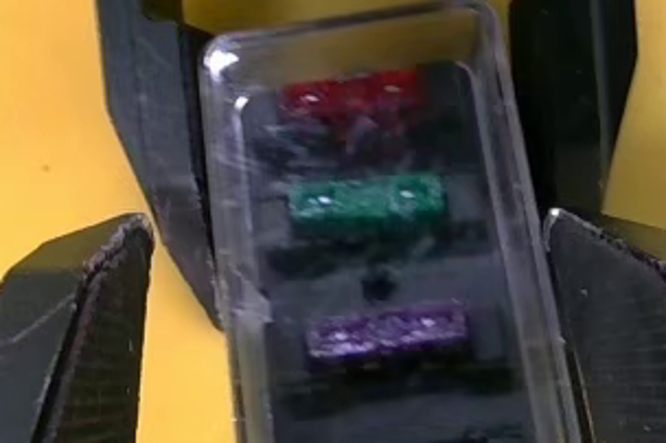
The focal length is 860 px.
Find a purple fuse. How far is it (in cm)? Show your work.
Location: (430, 327)
Edges: (306, 347), (467, 324)
Apparent size = sqrt((467 - 306)^2 + (347 - 324)^2) = 163 px
True size ≈ 2.1 cm
Distance = focal length * true size / apparent size = 860 * 2.1 / 163 = 11.1 cm
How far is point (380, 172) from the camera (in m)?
0.120
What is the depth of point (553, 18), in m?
0.125
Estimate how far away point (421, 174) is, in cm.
11.9
